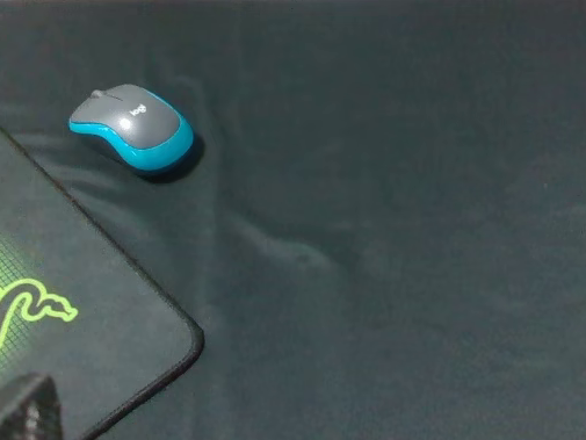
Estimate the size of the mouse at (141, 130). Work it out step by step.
Real size ≈ 8.1 cm
Endpoints: (89, 96), (183, 158)
Size in pixels = √((183 − 89)² + (158 − 96)²) = 113 px
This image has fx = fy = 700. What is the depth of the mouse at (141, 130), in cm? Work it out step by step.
Depth = focal length × real size / size in pixels = 700 × 8.1 / 113 = 50.2 cm
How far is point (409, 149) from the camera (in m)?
0.499
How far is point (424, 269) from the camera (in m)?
0.429
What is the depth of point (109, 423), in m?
0.373
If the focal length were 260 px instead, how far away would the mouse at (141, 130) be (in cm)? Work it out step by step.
Depth = focal length × real size / size in pixels = 260 × 8.1 / 113 = 18.6 cm
